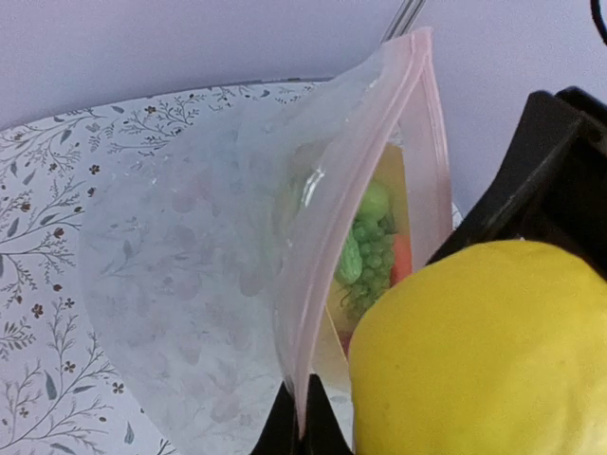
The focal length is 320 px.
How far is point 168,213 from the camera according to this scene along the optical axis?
40.5cm

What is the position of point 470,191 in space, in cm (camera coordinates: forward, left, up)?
(62.8, -36.6, 6.9)

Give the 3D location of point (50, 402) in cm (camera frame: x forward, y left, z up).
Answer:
(24.6, 27.7, -19.9)

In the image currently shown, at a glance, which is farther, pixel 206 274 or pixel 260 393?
pixel 206 274

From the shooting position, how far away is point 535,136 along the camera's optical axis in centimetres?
7.9

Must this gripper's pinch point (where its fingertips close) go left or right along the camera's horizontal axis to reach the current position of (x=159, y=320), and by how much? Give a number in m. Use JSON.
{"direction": "left", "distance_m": 0.162}

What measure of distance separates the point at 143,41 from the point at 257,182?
11.65 inches

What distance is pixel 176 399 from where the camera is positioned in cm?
30.2

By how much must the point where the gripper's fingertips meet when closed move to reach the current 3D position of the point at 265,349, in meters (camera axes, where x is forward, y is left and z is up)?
(0.267, 0.042, -0.097)

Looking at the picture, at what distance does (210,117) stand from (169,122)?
0.070 m

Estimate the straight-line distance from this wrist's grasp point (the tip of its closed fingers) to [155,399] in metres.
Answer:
0.291

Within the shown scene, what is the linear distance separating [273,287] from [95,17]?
0.459 meters

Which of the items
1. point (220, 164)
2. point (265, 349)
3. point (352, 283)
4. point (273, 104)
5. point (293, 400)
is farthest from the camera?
point (273, 104)

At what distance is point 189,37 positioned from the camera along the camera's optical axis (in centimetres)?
44.8

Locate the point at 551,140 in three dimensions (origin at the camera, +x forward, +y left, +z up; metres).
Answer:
(0.076, -0.076, 0.025)

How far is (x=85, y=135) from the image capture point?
0.417 meters

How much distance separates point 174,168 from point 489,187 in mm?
437

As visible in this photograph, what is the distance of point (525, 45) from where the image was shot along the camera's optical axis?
0.421 metres

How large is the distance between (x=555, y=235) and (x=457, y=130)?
59.4cm

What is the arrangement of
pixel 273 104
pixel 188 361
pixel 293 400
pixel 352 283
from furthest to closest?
pixel 273 104 → pixel 352 283 → pixel 188 361 → pixel 293 400

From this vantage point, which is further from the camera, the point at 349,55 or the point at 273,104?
the point at 349,55

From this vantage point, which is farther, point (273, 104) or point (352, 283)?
point (273, 104)

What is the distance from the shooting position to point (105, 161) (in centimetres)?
40.8

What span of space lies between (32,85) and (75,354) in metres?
0.405

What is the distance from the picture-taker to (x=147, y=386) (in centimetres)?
29.8

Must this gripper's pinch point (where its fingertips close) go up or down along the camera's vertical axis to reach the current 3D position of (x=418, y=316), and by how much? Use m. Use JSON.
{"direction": "up", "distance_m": 0.034}

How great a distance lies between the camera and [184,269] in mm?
377
